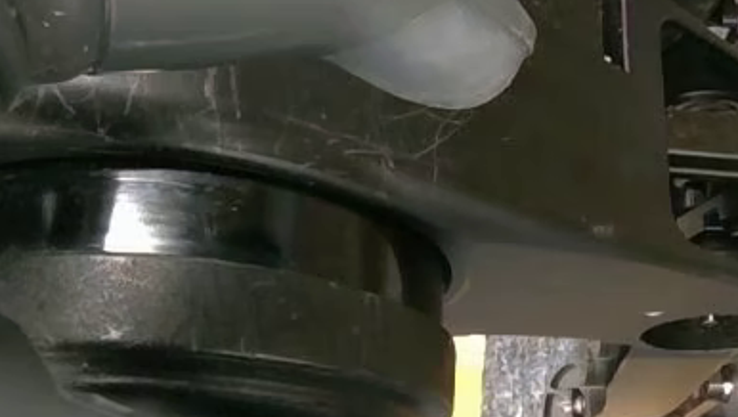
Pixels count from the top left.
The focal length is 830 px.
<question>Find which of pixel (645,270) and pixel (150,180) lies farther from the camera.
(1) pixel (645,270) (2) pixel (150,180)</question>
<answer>1</answer>
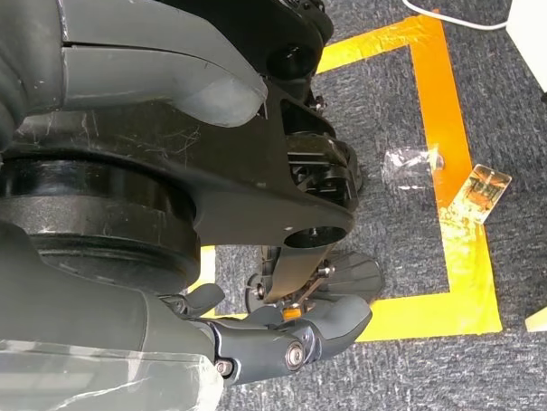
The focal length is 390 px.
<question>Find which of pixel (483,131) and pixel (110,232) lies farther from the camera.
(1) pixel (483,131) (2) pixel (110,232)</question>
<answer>1</answer>
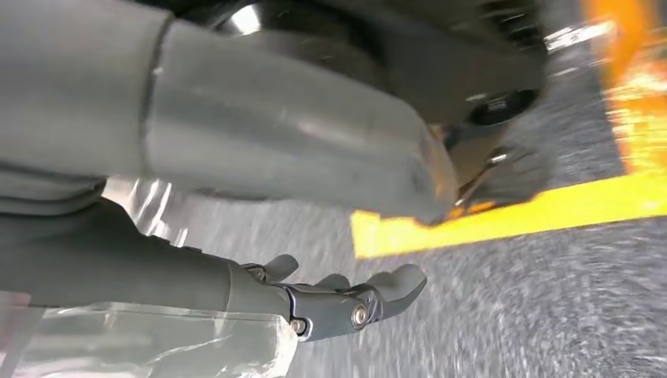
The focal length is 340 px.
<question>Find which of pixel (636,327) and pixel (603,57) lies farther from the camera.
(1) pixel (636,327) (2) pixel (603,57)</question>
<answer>2</answer>
